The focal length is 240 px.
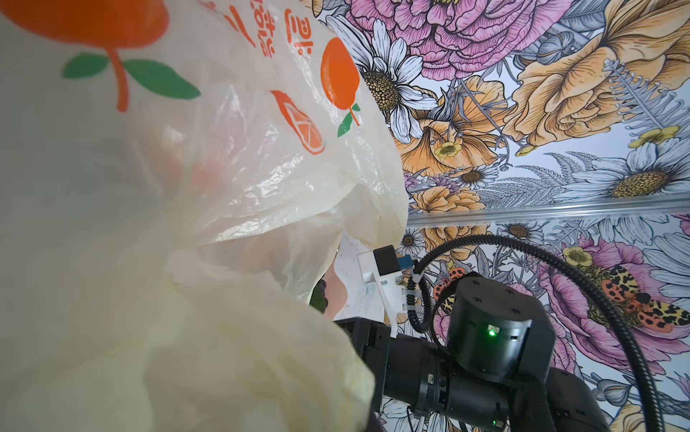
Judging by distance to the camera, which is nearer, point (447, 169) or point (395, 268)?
point (395, 268)

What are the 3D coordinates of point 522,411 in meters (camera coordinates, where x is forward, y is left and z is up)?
(0.191, -0.147, -0.149)

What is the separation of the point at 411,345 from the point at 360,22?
1.581 feet

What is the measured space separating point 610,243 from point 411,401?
2.832ft

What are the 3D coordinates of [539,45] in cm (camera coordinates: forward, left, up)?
(42.5, -35.8, 26.7)

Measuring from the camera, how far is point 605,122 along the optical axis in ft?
1.733

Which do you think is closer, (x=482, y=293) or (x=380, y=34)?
(x=482, y=293)

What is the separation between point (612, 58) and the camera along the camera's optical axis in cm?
42.6

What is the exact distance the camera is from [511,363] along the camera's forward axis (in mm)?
192

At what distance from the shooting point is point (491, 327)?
0.611ft

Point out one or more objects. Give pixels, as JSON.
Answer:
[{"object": "bag", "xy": [187, 187]}]

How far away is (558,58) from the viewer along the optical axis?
438 mm

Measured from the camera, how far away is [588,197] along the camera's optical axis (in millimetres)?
728

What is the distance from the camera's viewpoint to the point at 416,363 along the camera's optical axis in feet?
0.748

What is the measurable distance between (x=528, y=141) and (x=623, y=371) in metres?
0.562

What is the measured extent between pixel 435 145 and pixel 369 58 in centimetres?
28.8

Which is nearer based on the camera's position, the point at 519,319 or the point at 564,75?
the point at 519,319

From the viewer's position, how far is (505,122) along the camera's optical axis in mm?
563
